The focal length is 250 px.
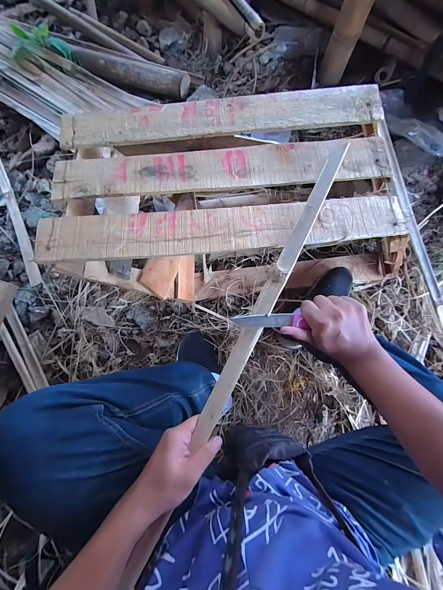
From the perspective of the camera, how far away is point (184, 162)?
1.484 ft

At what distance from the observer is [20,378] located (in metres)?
0.68

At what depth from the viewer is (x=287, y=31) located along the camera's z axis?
3.174 feet

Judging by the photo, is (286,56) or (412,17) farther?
(286,56)

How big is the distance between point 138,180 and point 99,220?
10.2 centimetres

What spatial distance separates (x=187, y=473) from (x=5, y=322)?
72.9cm

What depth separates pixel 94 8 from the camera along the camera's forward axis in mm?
1069

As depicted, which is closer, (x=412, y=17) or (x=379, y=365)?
(x=379, y=365)

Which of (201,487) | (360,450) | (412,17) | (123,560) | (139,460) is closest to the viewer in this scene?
(123,560)

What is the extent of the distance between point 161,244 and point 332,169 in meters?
0.31

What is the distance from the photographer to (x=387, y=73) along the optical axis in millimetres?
869

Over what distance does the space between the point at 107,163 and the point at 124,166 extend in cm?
3.2

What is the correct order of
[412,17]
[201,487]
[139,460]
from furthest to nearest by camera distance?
[412,17]
[201,487]
[139,460]

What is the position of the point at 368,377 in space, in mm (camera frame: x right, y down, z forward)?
(201, 112, 344)

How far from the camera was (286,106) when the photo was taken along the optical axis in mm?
470

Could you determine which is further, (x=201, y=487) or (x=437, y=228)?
(x=437, y=228)

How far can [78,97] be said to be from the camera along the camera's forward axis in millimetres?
907

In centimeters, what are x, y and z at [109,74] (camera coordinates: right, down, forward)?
(-41.3, -80.9, 92.2)

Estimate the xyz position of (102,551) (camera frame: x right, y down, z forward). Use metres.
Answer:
(-0.124, 0.267, 0.261)

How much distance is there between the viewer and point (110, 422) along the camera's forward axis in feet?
1.13

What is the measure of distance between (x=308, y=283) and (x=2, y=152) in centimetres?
121.1

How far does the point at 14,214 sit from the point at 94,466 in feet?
2.79

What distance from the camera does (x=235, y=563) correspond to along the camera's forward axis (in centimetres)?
24.7
